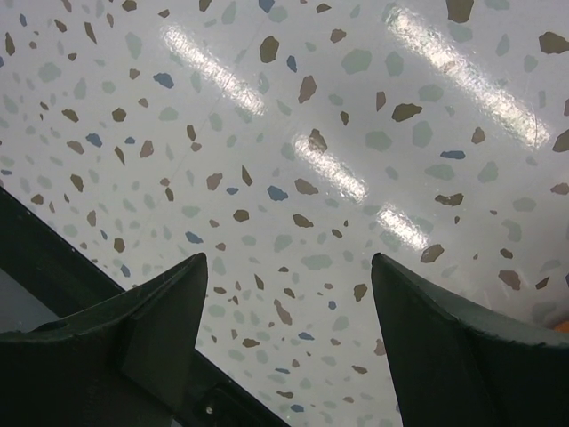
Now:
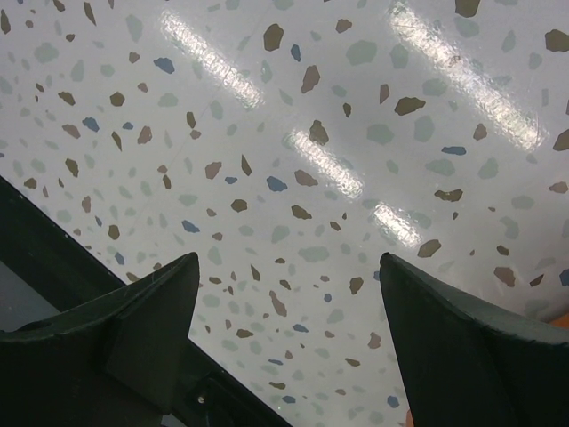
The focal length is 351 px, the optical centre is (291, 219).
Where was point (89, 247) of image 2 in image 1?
[95, 261]
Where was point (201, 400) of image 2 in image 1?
[209, 411]
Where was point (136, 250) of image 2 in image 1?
[141, 262]
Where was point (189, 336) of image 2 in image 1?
[196, 347]
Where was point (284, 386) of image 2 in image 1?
[291, 395]
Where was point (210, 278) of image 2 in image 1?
[214, 289]
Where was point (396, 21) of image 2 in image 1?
[389, 30]
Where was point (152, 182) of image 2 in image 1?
[155, 195]
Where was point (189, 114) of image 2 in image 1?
[190, 127]
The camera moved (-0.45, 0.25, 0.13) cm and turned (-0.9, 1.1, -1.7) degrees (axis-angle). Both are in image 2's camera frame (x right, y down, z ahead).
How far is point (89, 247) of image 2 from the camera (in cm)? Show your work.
In image 1: (95, 261)
Lens distortion: small
With the camera's turn undone = (95, 261) rotated by (0.9, -1.1, 1.7) degrees = (85, 250)
Shift in x = 85 - 89 = -4 px, too small to triangulate
Depth by eye ≈ 39.3 cm
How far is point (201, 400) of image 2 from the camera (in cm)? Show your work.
In image 1: (209, 411)
Lens distortion: small
With the camera's turn undone = (209, 411) rotated by (0.9, -1.1, 1.7) degrees = (197, 402)
Shift in x = 197 - 201 = -4 px, too small to triangulate
Depth by eye ≈ 41.4 cm
